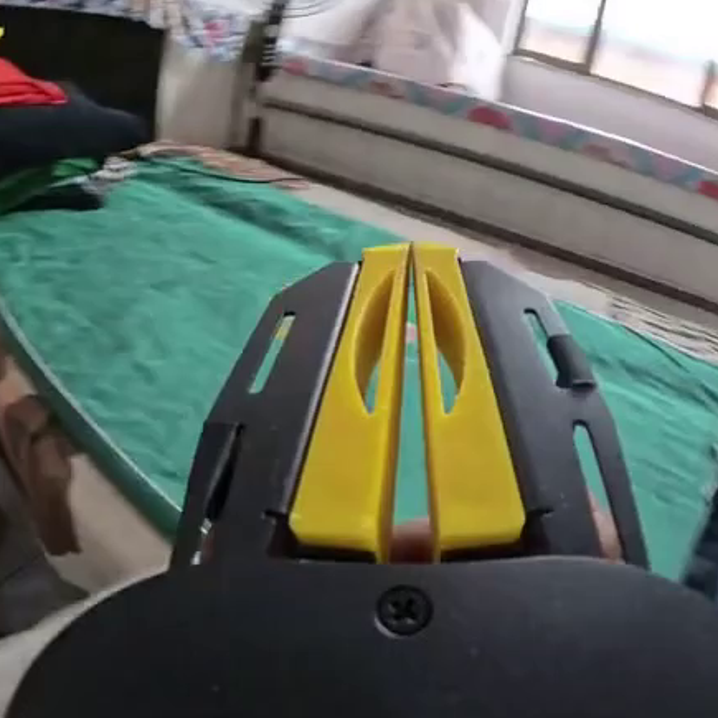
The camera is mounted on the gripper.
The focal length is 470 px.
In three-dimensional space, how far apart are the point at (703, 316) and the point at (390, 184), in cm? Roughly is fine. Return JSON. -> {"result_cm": 144}
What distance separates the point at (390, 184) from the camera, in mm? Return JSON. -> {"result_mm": 1892}
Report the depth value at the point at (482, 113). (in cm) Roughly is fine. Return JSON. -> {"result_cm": 159}
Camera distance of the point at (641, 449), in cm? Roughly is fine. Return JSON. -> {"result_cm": 64}
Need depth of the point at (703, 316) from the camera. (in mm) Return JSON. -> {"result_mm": 1554}
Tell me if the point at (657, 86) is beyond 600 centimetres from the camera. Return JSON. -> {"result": false}
